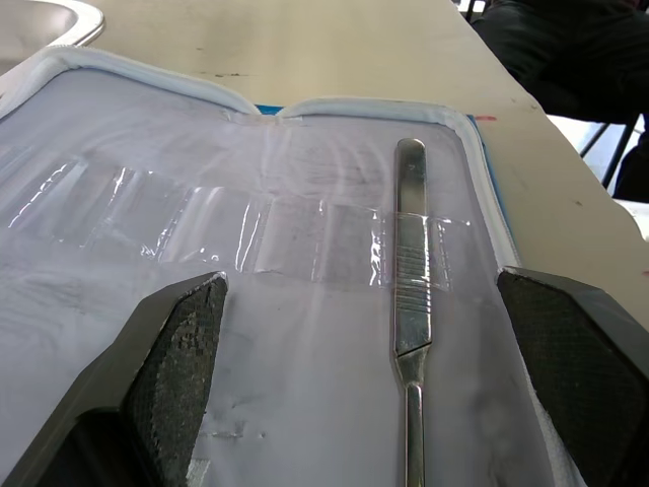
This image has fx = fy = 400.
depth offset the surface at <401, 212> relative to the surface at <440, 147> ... -3 cm.
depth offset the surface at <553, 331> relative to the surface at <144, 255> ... -4 cm.
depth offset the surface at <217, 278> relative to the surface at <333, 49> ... -15 cm.
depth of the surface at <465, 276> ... 11 cm.
